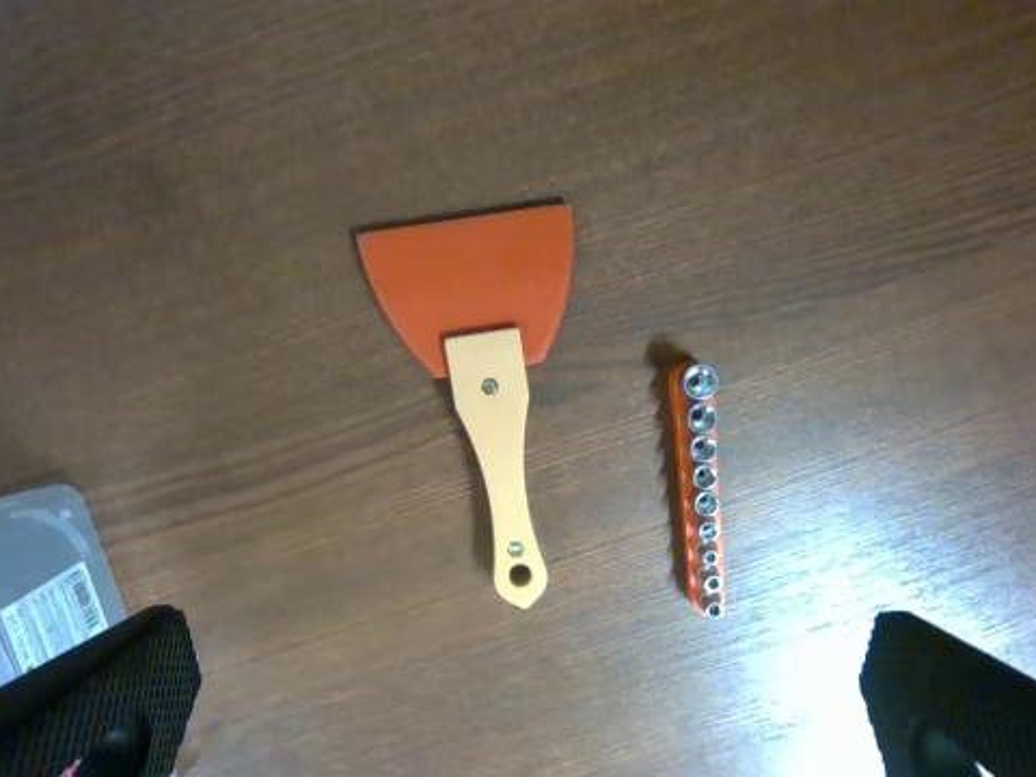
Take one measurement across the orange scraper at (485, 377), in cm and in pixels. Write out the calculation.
Actual span ≈ 18.2 cm
Edge pixels: (462, 216), (518, 605)
Apparent span = √((518 - 462)² + (605 - 216)²) = 393 px
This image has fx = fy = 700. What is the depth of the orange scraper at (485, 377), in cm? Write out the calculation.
Depth = focal length × actual span / apparent span = 700 × 18.2 / 393 = 32.4 cm
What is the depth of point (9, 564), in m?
0.258
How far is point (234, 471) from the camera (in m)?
0.331
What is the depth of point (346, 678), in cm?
34.2
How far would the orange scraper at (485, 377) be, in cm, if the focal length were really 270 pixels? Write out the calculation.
Depth = focal length × actual span / apparent span = 270 × 18.2 / 393 = 12.5 cm
